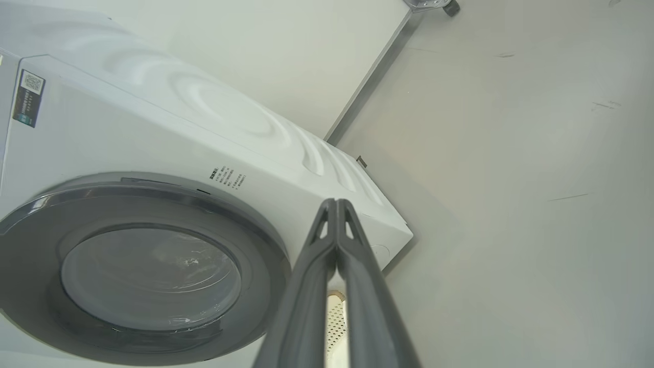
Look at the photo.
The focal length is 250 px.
1. Find the depth of the spot at [234, 80]. In inches, please.
32.8
2. Where along the depth axis is the spot at [285, 68], counting from the camera (inches)?
33.9
3. please estimate depth for the spot at [420, 331]
In inches, please.
18.9
4. How far does the spot at [285, 68] sit from the spot at [454, 84] (inches)?
21.1
